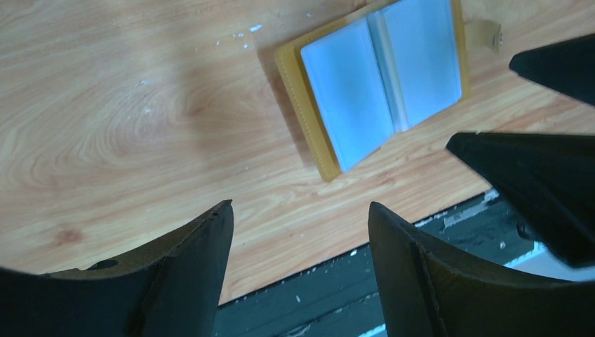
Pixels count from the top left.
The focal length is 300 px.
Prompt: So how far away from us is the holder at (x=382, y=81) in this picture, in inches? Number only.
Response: 9.1

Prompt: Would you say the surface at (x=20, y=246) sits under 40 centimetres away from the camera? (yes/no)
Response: Yes

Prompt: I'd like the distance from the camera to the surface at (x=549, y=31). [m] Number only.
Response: 0.272

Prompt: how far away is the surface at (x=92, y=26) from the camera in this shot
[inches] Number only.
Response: 6.9

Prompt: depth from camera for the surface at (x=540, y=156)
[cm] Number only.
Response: 12.5

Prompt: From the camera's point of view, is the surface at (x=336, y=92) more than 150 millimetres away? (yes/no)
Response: Yes

